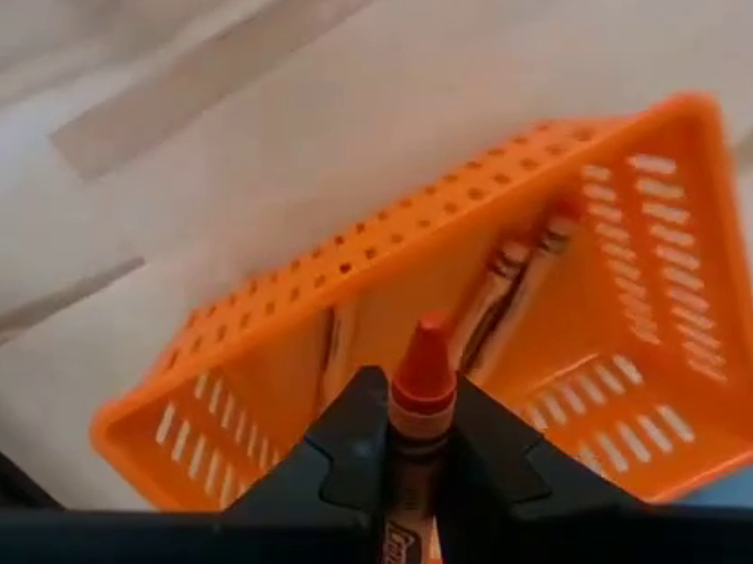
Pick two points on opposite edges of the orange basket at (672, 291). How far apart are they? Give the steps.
Real size ≈ 15.9 cm
Opposite edges: (93, 419), (751, 280)
Apparent size = sqrt((751 - 93)^2 + (419 - 280)^2) = 673 px
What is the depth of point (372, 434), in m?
0.08
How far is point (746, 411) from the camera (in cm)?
16.3
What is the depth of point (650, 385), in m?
0.19
